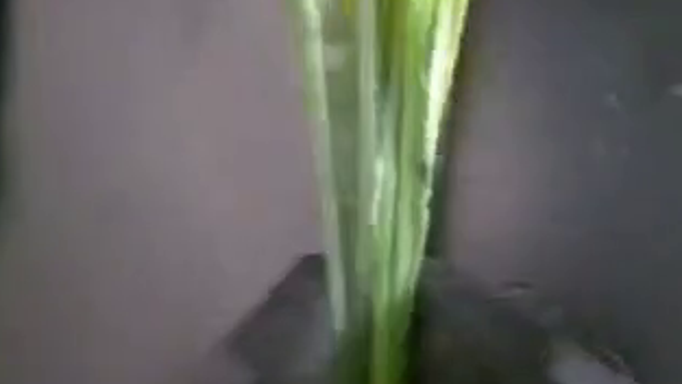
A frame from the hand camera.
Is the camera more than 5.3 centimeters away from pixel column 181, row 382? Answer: Yep.
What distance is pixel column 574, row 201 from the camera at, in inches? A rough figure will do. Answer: ~4 inches.
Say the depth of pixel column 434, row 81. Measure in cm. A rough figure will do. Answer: ~10 centimeters.
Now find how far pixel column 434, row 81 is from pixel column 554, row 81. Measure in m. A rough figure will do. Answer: ~0.02 meters.
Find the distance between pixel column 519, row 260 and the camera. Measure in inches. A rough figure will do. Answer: ~4 inches.
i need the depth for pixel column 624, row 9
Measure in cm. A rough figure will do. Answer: ~11 centimeters.
